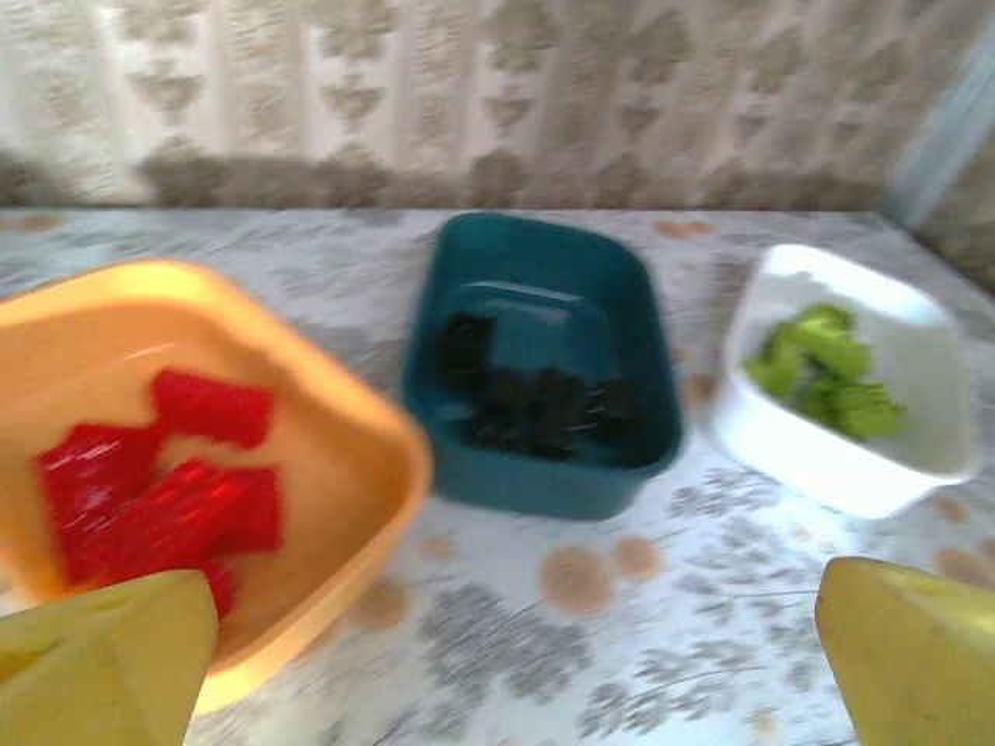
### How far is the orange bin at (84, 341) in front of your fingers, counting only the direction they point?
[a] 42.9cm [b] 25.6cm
[b] 25.6cm

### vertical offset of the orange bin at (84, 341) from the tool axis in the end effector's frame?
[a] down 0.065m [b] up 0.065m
[a] down 0.065m

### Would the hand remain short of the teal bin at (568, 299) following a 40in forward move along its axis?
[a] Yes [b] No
[b] No

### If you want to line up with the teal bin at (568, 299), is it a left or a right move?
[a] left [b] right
[b] right

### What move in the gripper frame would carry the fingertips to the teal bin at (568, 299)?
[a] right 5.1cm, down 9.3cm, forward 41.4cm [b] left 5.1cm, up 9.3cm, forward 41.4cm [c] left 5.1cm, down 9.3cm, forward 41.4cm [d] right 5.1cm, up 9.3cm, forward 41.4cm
[a] right 5.1cm, down 9.3cm, forward 41.4cm

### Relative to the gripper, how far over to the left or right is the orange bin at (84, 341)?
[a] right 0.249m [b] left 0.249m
[b] left 0.249m

